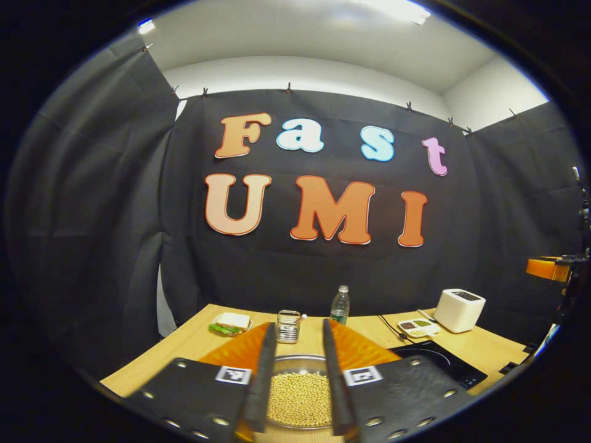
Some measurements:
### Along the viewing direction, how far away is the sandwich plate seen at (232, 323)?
By my estimate, the sandwich plate seen at (232, 323) is 21.2 inches from the camera.

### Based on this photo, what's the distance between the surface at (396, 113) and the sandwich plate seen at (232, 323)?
The direct distance between the surface at (396, 113) and the sandwich plate seen at (232, 323) works out to 53.5 inches.

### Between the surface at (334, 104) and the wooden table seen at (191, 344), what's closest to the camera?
Measured from the camera, the closer of the surface at (334, 104) and the wooden table seen at (191, 344) is the wooden table seen at (191, 344).

